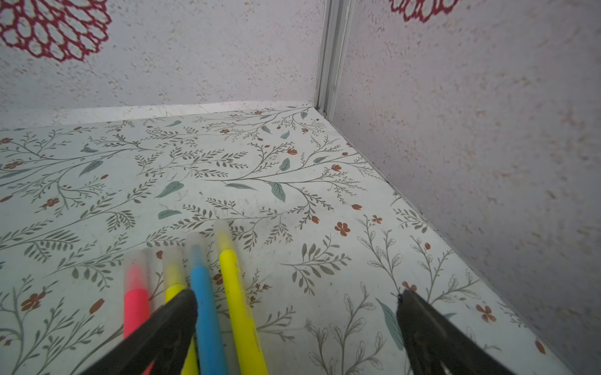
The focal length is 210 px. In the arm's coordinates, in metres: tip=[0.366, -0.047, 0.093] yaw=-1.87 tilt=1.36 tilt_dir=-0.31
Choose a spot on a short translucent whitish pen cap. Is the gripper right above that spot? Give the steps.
Short translucent whitish pen cap: pixel (197, 247)
Spot straight below the gripper: (291, 358)
Gap right in the image ≈ -0.088 m
Gap up in the image ≈ 0.073 m
Image right, in the arm's axes = (cos(yaw), sin(yaw)) = (cos(-1.87), sin(-1.87)) = (-0.295, -0.956)
Image up, in the arm's axes = (-sin(yaw), cos(yaw)) = (0.956, -0.295)
Move = gap right × image right + gap up × image up = -0.088 × (-0.295, -0.956) + 0.073 × (0.956, -0.295) = (0.096, 0.063) m
Target = tip + move = (0.366, -0.047) + (0.096, 0.063) = (0.462, 0.016) m
Distance to move = √(0.096² + 0.063²) = 0.115 m
Lined up (within 0.02 m)? 0.115 ≥ 0.02, so no
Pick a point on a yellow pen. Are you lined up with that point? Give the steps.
Yellow pen: pixel (251, 360)
Spot straight below the gripper: (291, 358)
Gap right in the image ≈ -0.026 m
Gap up in the image ≈ -0.004 m
Image right, in the arm's axes = (cos(yaw), sin(yaw)) = (cos(-1.87), sin(-1.87)) = (-0.295, -0.956)
Image up, in the arm's axes = (-sin(yaw), cos(yaw)) = (0.956, -0.295)
Move = gap right × image right + gap up × image up = -0.026 × (-0.295, -0.956) + (-0.004) × (0.956, -0.295) = (0.004, 0.026) m
Target = tip + move = (0.366, -0.047) + (0.004, 0.026) = (0.370, -0.021) m
Distance to move = √(0.004² + 0.026²) = 0.026 m
Lined up (within 0.02 m)? 0.026 ≥ 0.02, so no
